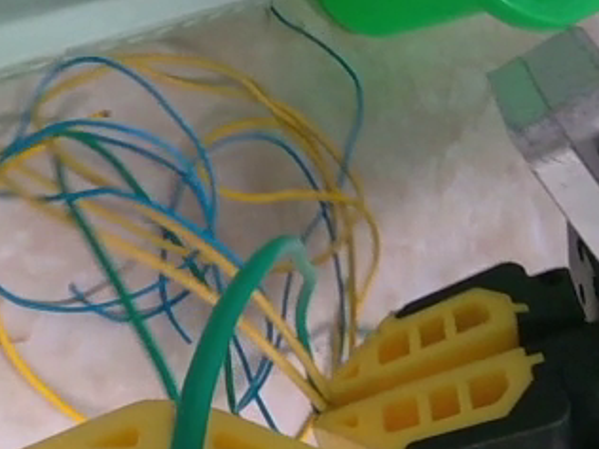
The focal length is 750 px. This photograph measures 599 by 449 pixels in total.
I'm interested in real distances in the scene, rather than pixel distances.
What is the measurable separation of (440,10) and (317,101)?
0.069 metres

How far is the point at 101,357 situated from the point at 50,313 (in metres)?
0.025

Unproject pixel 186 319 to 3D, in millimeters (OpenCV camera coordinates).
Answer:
(-44, 36, 288)

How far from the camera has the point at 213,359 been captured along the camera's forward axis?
8.1cm

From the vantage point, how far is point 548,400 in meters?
0.181

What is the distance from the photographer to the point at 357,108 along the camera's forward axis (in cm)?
38.3

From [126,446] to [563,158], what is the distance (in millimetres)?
109

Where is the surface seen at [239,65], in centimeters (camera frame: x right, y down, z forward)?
(-2.7, -7.2, 33.6)

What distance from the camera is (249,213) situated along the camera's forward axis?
12.62 inches

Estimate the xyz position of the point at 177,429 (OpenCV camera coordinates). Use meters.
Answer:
(-0.012, 0.020, 0.075)

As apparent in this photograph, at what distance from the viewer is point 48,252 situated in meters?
0.255

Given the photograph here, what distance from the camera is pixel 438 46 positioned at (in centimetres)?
44.3

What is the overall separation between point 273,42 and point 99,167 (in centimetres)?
12.0

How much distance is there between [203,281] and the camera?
0.967ft

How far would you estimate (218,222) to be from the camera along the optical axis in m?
0.309

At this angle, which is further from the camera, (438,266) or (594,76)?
(438,266)

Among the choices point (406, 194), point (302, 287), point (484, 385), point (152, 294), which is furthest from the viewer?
point (406, 194)

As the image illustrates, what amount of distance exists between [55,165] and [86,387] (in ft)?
0.262

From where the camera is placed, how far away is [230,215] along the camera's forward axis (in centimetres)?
31.4

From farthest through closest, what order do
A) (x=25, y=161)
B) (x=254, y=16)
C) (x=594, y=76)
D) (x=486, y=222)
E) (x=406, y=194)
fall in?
(x=486, y=222)
(x=406, y=194)
(x=254, y=16)
(x=25, y=161)
(x=594, y=76)

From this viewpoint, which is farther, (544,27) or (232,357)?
(544,27)

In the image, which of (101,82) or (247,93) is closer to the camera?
(101,82)

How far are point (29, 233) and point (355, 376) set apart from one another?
11.9 centimetres
